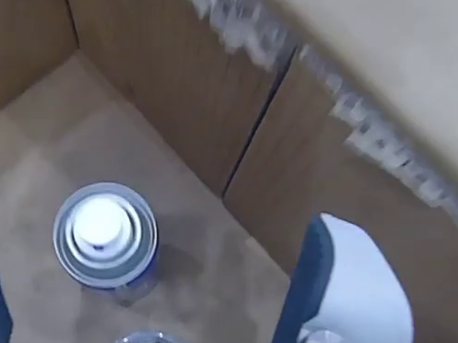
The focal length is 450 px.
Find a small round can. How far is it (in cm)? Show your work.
Location: (106, 229)
Endpoints: (53, 233), (157, 246)
Apparent size = sqrt((157 - 53)**2 + (246 - 233)**2) = 105 px
Actual size ~ 4.2 cm
Distance from the camera = focal length * actual size / apparent size = 450 * 4.2 / 105 = 18.0 cm
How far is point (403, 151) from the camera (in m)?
0.126
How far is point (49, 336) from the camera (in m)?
0.268
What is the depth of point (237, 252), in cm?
27.5
